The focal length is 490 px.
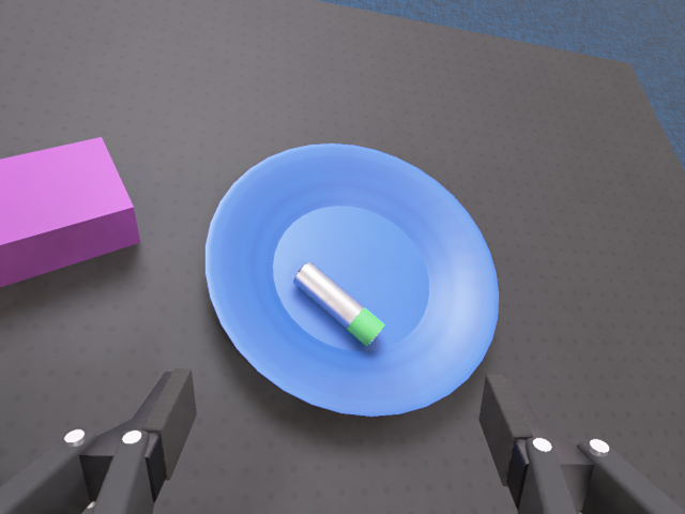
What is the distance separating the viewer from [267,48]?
13.46 inches

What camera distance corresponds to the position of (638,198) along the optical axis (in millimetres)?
365

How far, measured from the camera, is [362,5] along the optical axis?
69.23 inches

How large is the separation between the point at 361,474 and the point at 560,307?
0.160 meters

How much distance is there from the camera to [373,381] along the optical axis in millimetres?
231

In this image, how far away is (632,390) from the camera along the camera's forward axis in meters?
0.281

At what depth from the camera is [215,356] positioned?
0.231m

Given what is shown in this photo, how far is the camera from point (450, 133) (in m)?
0.348

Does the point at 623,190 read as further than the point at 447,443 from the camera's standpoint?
Yes

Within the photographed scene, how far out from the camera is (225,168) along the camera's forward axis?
0.284 m

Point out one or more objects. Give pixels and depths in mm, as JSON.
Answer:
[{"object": "plate", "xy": [374, 257], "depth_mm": 276}, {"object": "block", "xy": [61, 210], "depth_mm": 212}, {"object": "battery", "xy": [338, 303], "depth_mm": 241}]

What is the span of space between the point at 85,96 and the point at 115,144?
38 millimetres

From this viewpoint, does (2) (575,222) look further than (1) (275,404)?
Yes

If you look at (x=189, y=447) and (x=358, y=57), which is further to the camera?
(x=358, y=57)

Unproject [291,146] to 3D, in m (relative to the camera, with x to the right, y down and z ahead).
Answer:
(-0.032, -0.069, 0.305)

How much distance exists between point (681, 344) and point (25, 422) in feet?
1.179

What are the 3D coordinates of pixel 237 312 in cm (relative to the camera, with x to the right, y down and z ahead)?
(-4.9, 2.6, 22.8)

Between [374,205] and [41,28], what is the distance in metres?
0.231
